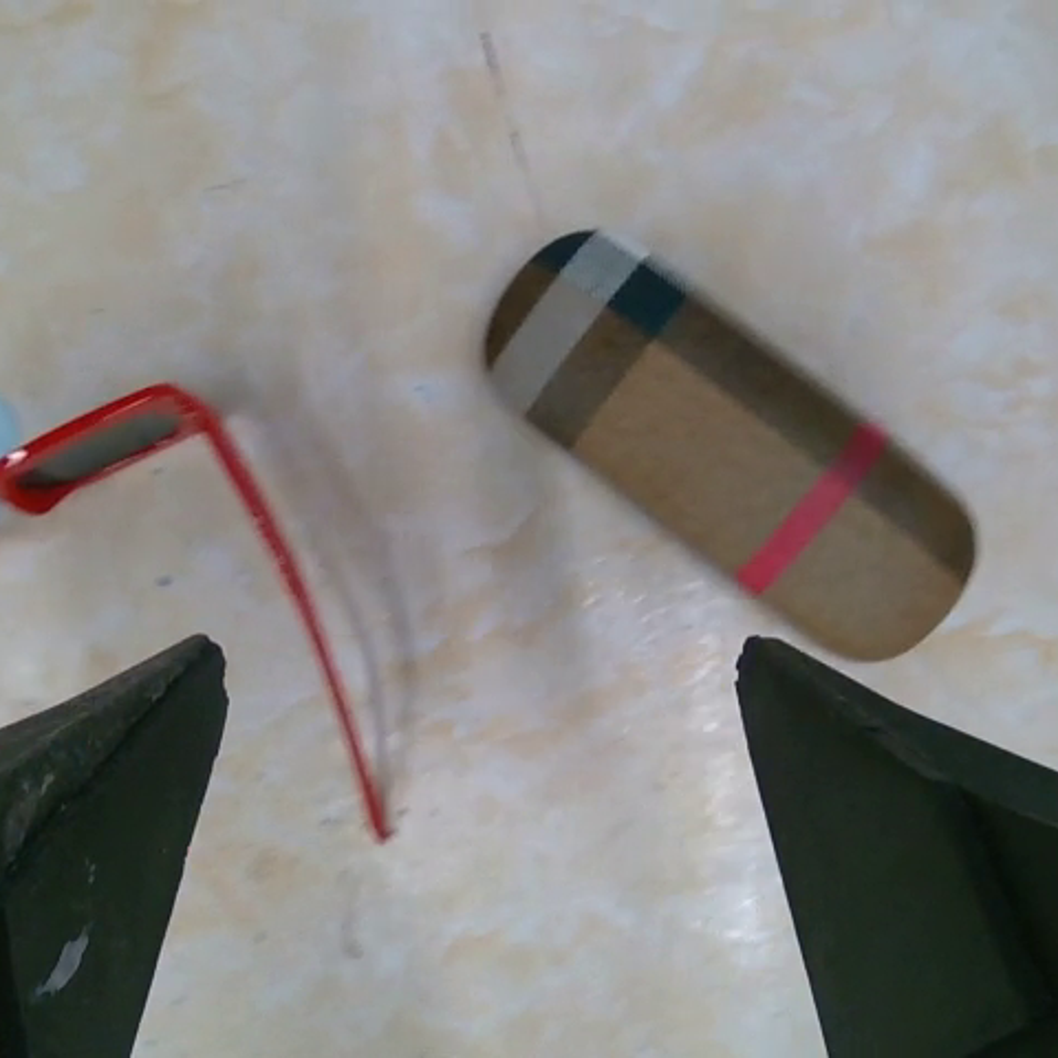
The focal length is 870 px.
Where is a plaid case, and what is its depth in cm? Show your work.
Location: (657, 391)
Opposite edges: (513, 280), (947, 612)
Size in the image = √((947 − 513)² + (612 − 280)²) = 546 px
Actual size ≈ 15.7 cm
Depth = focal length × actual size / size in the image = 870 × 15.7 / 546 = 25.0 cm
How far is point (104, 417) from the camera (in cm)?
23.5
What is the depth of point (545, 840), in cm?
27.6
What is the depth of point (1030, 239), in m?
0.277
